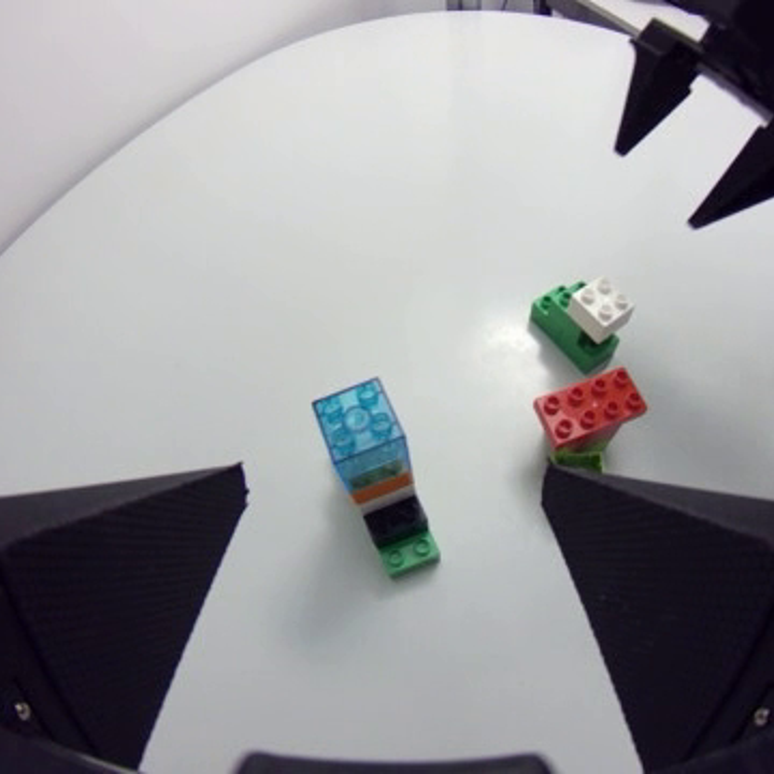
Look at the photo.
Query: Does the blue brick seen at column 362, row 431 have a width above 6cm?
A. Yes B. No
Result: B.
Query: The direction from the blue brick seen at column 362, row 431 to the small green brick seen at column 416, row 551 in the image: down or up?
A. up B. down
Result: B.
